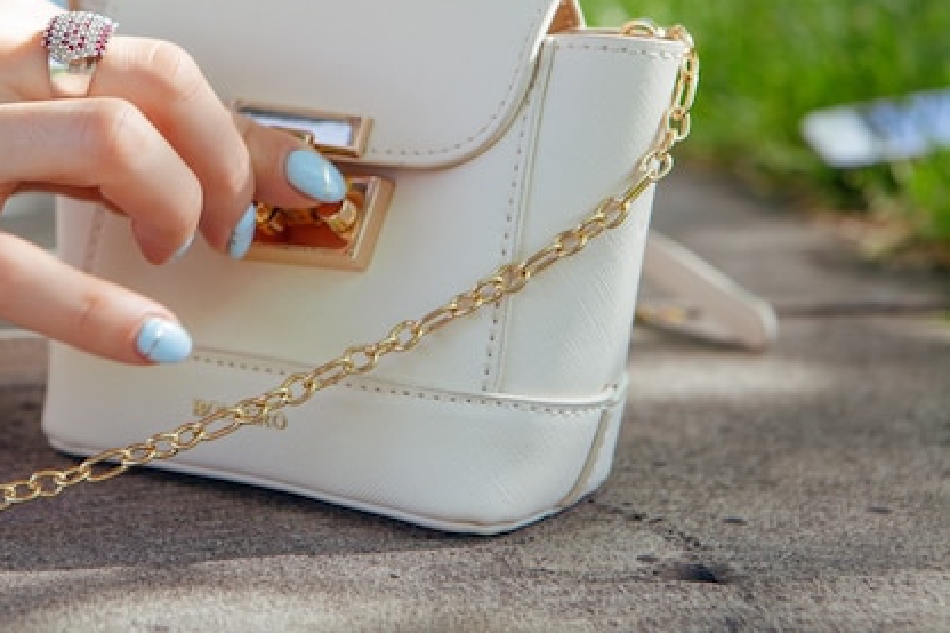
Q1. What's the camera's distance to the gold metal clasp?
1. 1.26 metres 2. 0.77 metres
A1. 2

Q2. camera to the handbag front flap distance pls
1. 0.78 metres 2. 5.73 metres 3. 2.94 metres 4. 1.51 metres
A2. 1

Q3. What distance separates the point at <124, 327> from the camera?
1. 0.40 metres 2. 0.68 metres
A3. 2

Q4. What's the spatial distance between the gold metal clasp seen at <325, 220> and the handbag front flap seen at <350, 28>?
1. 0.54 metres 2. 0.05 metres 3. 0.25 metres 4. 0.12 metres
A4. 2

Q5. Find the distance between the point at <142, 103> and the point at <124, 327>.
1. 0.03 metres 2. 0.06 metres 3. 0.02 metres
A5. 2

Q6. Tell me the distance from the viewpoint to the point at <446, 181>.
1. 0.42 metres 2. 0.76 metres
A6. 2

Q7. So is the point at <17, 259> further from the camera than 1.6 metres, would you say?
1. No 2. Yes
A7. 1

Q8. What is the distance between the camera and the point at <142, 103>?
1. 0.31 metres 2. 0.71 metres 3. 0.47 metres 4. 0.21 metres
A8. 2

